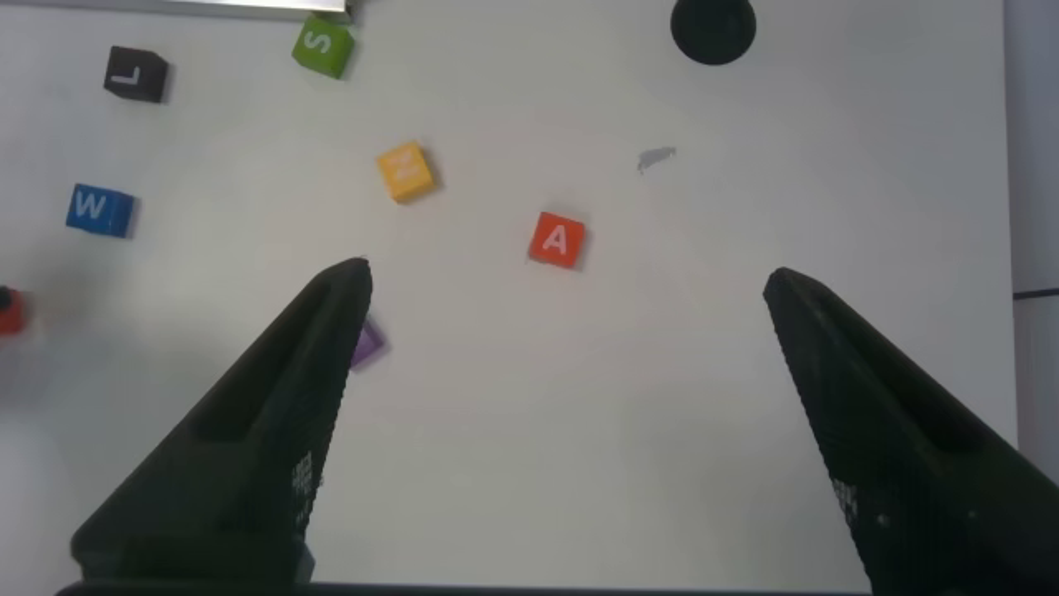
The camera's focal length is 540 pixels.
will need to grip the yellow tile at (402,164), how wide is it
Give it in inches.
=> Approximately 1 inch
